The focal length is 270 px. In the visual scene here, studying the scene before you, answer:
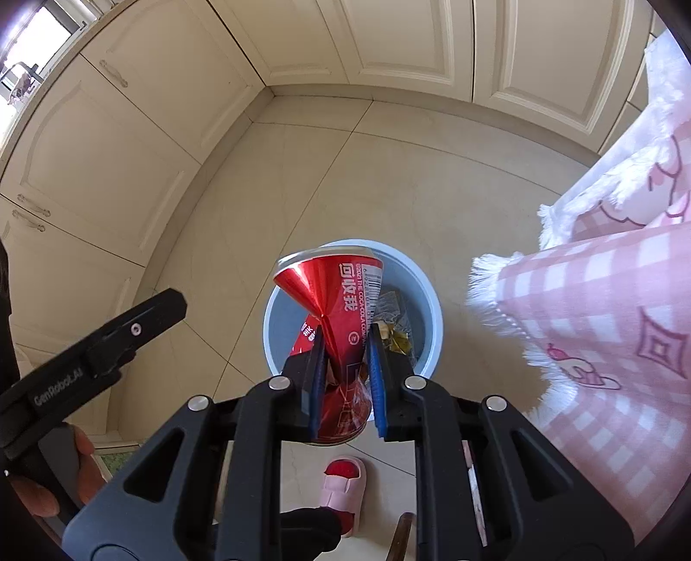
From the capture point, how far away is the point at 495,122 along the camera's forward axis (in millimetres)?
622

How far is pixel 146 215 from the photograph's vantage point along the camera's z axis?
69.9 centimetres

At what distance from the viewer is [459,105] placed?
64.0 cm

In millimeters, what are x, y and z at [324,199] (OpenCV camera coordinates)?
(-63, -185, 721)

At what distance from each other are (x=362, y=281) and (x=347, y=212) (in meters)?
0.587

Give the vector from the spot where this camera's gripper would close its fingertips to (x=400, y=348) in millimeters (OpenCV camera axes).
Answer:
(91, 105, 311)

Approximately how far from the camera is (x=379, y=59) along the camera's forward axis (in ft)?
1.948

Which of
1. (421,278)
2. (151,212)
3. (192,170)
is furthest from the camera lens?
(192,170)

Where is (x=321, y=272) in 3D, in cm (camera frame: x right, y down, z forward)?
(-1.1, 0.3, 11.4)

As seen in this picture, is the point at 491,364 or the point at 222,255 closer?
the point at 491,364

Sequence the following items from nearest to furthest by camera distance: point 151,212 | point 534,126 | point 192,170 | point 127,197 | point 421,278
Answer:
point 421,278
point 534,126
point 127,197
point 151,212
point 192,170

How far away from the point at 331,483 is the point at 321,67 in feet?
3.797

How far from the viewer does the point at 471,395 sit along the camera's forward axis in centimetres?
47.0

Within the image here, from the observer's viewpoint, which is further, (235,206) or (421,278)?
(235,206)

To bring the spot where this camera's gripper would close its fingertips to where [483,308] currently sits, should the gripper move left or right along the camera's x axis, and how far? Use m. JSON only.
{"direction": "right", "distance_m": 0.083}

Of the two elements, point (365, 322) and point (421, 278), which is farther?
point (421, 278)

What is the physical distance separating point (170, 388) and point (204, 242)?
526mm

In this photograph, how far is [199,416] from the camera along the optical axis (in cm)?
6.1

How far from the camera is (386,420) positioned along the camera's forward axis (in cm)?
6.8

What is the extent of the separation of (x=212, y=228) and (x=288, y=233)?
12.51 inches

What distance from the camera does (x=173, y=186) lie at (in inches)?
29.74

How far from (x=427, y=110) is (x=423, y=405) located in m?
0.882

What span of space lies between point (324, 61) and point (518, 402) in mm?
1080

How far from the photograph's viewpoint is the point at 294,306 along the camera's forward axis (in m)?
0.406

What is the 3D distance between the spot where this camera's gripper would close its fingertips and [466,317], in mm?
477

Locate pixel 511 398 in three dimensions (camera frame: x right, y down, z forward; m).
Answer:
(0.349, 0.284, 0.438)

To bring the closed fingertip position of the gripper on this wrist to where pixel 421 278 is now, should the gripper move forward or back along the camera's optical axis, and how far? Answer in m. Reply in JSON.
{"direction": "forward", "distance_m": 0.192}
